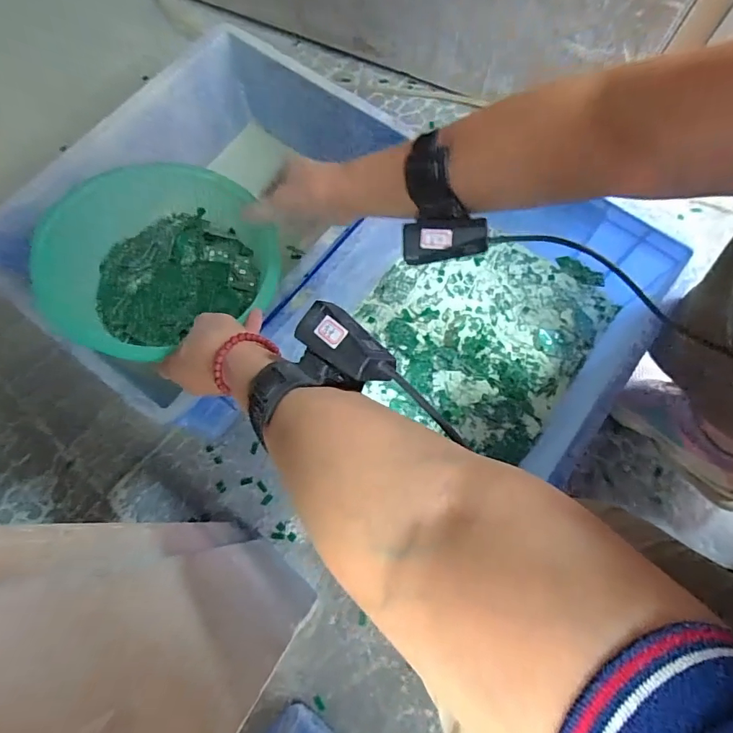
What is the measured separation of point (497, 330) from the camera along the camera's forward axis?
681 millimetres

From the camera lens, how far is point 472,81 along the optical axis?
791 millimetres

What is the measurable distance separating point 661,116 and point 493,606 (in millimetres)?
287

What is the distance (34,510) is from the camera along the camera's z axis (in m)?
0.62

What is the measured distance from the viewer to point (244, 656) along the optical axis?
274mm

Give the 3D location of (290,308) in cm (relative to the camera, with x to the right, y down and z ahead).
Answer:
(-8.5, -6.5, 52.4)

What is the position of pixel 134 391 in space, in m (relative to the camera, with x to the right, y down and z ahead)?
(-0.246, 0.026, 0.496)

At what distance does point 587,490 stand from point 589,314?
0.817ft

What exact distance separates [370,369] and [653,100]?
0.752ft

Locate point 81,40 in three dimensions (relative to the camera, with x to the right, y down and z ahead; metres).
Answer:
(-0.559, -0.640, 0.919)

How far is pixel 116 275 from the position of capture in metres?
0.51

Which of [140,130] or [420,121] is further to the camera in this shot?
[420,121]

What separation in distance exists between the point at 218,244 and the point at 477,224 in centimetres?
28.7

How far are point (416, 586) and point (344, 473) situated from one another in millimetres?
60

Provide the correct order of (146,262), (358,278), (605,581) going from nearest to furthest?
(605,581), (146,262), (358,278)

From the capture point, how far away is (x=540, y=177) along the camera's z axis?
328mm

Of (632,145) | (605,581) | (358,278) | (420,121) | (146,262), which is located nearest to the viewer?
(605,581)

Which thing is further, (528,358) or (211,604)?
(528,358)

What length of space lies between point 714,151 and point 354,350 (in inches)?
9.31

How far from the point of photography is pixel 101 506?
0.62 m

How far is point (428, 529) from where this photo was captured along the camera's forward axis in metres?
0.19

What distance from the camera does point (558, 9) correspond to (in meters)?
0.64

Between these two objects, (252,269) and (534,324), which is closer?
(252,269)
